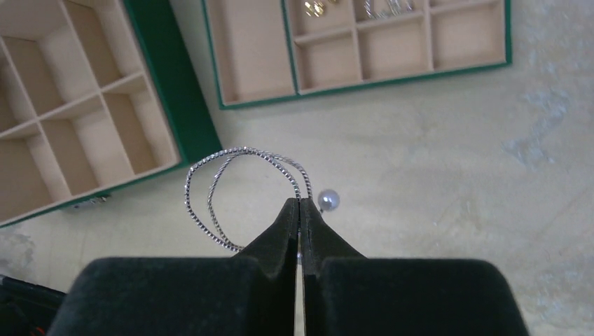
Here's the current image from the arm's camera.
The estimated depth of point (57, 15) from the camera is 26.8 cm.
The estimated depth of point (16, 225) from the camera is 37.2 cm.
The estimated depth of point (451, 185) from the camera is 24.4 cm.
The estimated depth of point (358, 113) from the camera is 24.9 cm.
